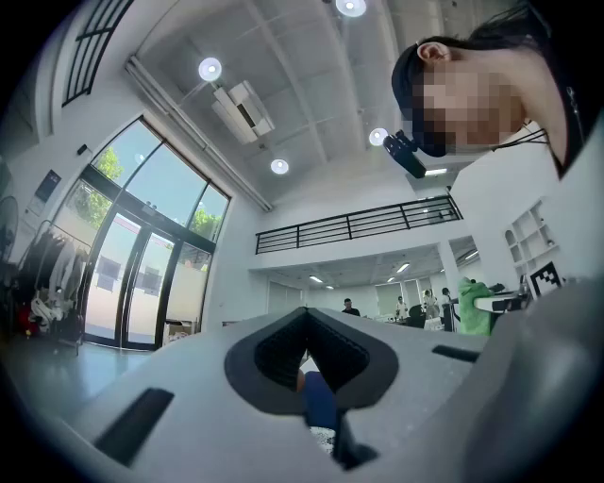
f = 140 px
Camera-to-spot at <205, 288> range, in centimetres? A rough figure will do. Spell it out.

Three hundred centimetres

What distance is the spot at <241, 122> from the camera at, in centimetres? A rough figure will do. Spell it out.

Two hundred seventy-one centimetres

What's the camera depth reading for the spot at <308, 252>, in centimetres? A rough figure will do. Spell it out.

Three hundred sixty-eight centimetres

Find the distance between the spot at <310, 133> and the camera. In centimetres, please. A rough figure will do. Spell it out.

Three hundred eighty-five centimetres

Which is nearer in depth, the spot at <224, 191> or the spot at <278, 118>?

The spot at <278, 118>

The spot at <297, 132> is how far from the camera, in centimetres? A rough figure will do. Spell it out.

Three hundred eighty-two centimetres

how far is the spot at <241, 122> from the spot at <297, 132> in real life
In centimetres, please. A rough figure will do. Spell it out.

One hundred eighty centimetres

